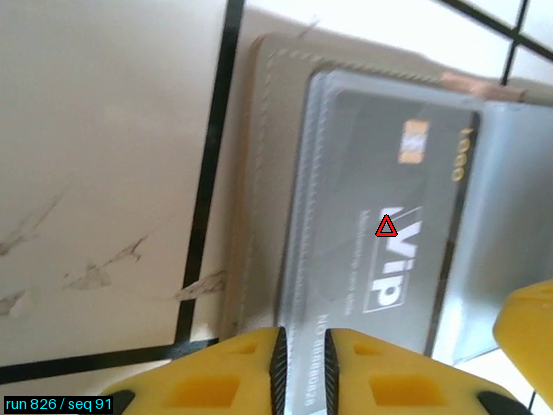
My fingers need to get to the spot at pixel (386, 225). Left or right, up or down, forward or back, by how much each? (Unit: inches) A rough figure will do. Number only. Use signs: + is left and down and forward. -1, -1, 1
